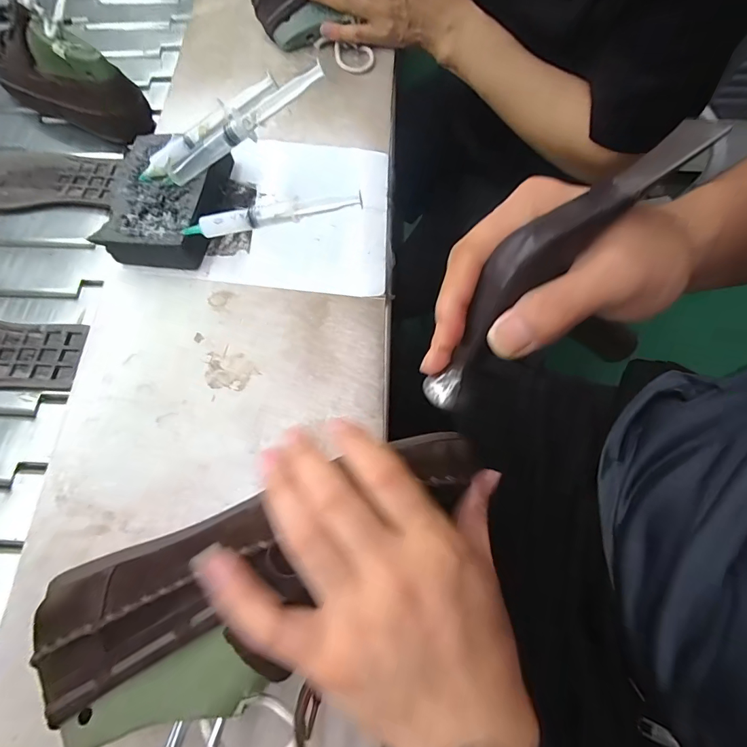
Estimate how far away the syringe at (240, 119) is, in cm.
33.5
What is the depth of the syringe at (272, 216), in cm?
33.4
